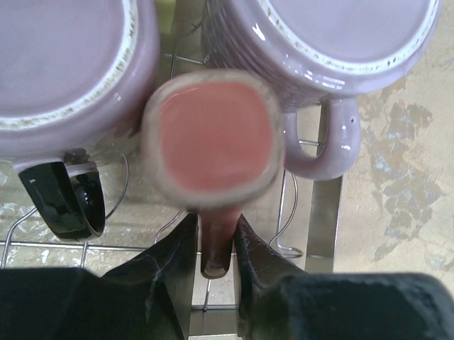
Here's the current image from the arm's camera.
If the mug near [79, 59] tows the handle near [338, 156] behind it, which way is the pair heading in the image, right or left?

Left

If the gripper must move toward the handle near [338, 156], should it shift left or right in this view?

Right

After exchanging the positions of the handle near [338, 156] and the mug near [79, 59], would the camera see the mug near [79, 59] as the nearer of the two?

No

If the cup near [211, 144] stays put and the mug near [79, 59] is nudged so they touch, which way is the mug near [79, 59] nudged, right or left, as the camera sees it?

Right

